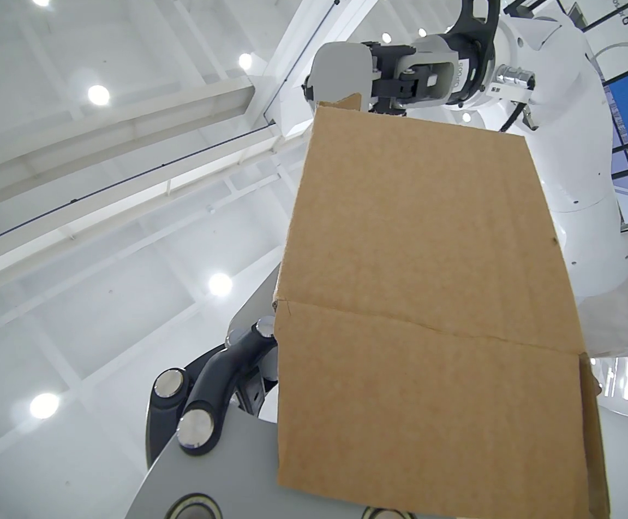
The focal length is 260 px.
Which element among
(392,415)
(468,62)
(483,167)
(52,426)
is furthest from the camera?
(52,426)

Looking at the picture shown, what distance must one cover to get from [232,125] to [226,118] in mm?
190

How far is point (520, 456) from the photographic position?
4.9 cm

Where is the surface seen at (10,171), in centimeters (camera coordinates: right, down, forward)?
(-336.1, -96.9, 250.8)

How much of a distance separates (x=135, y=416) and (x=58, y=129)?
11.882ft

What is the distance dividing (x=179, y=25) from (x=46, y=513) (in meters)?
6.65

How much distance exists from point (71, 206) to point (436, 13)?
680.4 centimetres

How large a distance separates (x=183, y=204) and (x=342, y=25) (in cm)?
320.8

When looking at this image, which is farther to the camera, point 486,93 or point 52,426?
point 52,426

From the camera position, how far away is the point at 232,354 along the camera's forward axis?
0.260 ft

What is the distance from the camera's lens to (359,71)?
0.575 feet

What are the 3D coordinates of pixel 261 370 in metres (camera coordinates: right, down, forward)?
(-0.018, 0.035, 0.083)

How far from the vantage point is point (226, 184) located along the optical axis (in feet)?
13.08

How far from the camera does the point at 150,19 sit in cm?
307.3

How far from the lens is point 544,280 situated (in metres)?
0.07

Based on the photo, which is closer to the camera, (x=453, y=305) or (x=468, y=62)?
(x=453, y=305)

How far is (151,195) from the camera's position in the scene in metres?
3.40

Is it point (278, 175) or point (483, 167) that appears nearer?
point (483, 167)

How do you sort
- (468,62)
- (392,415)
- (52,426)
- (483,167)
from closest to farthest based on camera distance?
(392,415), (483,167), (468,62), (52,426)

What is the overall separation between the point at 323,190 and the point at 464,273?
1.69 inches

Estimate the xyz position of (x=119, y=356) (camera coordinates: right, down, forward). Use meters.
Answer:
(-2.581, 1.285, 3.311)

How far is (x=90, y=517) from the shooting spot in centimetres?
296.9

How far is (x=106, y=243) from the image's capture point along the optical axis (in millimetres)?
3356
